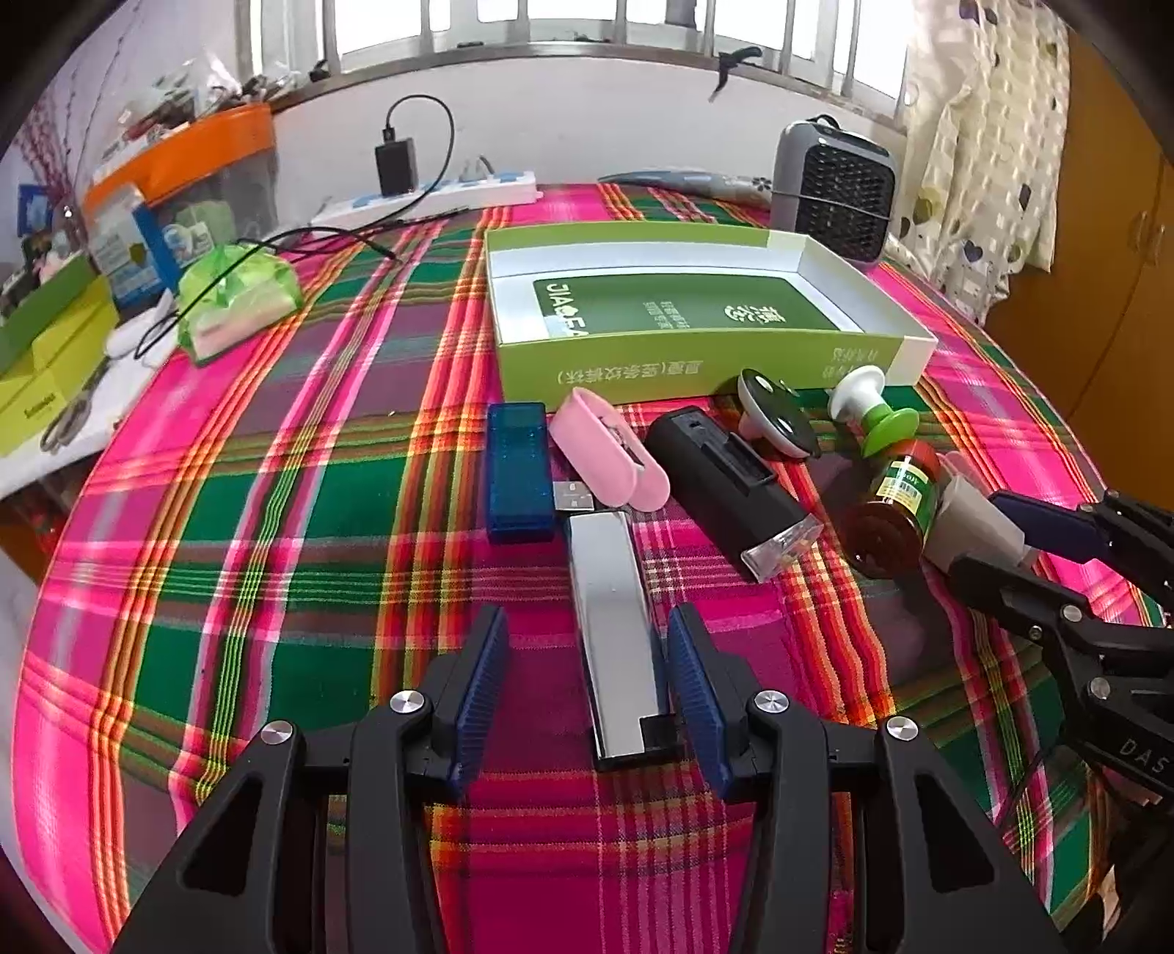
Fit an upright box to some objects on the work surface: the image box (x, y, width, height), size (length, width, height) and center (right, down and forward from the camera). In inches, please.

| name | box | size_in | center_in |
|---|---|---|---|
| pink plastic clip | [549, 387, 121, 125] | [1.7, 1.0, 1.0] | [0.3, -0.3, 6.0] |

